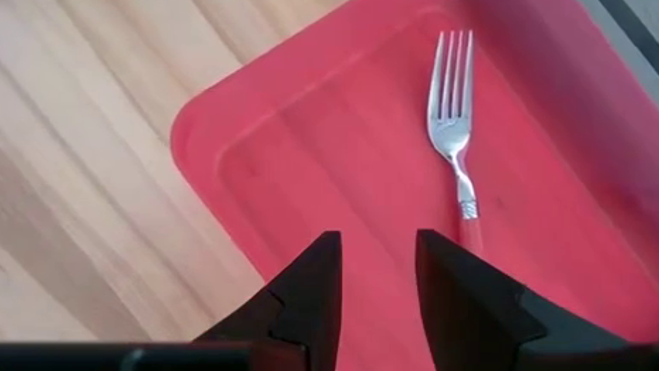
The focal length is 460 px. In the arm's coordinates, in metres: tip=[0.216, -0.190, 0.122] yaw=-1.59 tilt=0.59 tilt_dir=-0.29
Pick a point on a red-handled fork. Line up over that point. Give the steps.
Red-handled fork: pixel (453, 136)
Where the gripper would land: (316, 256)
Gap right in the picture ~ 0.074 m
Gap up in the picture ~ 0.064 m
Picture right, in the arm's axes = (cos(yaw), sin(yaw)) = (cos(-1.59), sin(-1.59)) = (-0.019, -1.000)
Picture up, in the arm's axes = (-sin(yaw), cos(yaw)) = (1.000, -0.019)
Move = gap right * picture right + gap up * picture up = 0.074 * (-0.019, -1.000) + 0.064 * (1.000, -0.019) = (0.063, -0.075) m
Goal = tip + move = (0.216, -0.190) + (0.063, -0.075) = (0.279, -0.265) m
Length of the move = sqrt(0.063**2 + (-0.075)**2) = 0.098 m
Lined up already (within 0.02 m)? 0.098 >= 0.02, so no
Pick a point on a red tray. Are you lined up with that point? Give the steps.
Red tray: pixel (570, 194)
Where the gripper would land: (316, 256)
Gap right in the picture ~ 0.147 m
Gap up in the picture ~ 0.036 m
Picture right, in the arm's axes = (cos(yaw), sin(yaw)) = (cos(-1.59), sin(-1.59)) = (-0.019, -1.000)
Picture up, in the arm's axes = (-sin(yaw), cos(yaw)) = (1.000, -0.019)
Move = gap right * picture right + gap up * picture up = 0.147 * (-0.019, -1.000) + 0.036 * (1.000, -0.019) = (0.033, -0.148) m
Goal = tip + move = (0.216, -0.190) + (0.033, -0.148) = (0.249, -0.338) m
Length of the move = sqrt(0.033**2 + (-0.148)**2) = 0.152 m
Lined up (within 0.02 m)? 0.152 >= 0.02, so no
